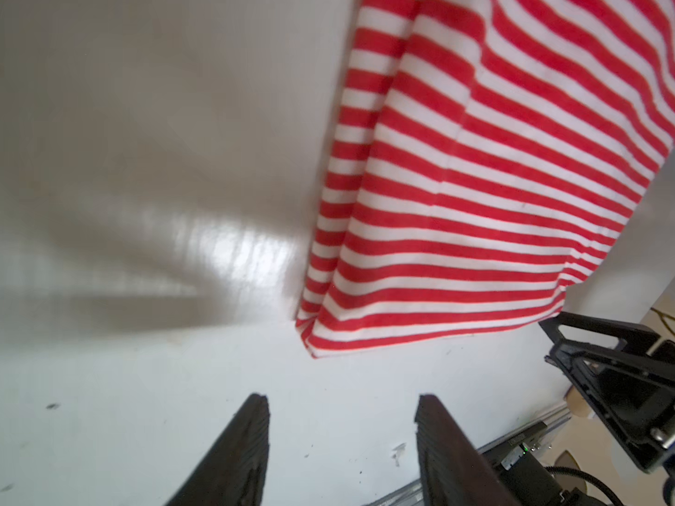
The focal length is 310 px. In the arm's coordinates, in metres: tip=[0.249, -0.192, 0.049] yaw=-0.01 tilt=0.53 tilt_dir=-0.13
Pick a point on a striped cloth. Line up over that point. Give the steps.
Striped cloth: pixel (531, 79)
Going straight down, the gripper lands at: (284, 316)
Offset right in the image ≈ 0.091 m
Offset up in the image ≈ 0.081 m
Image right, in the arm's axes = (cos(yaw), sin(yaw)) = (cos(-0.01), sin(-0.01)) = (1.000, -0.010)
Image up, in the arm's axes = (-sin(yaw), cos(yaw)) = (0.010, 1.000)
Move = offset right * image right + offset up * image up = 0.091 * (1.000, -0.010) + 0.081 * (0.010, 1.000) = (0.092, 0.080) m
Target = tip + move = (0.249, -0.192) + (0.092, 0.080) = (0.341, -0.112) m
Length of the move = sqrt(0.092^2 + 0.080^2) = 0.122 m
Lined up before the move (within 0.02 m)? 0.122 >= 0.02, so no
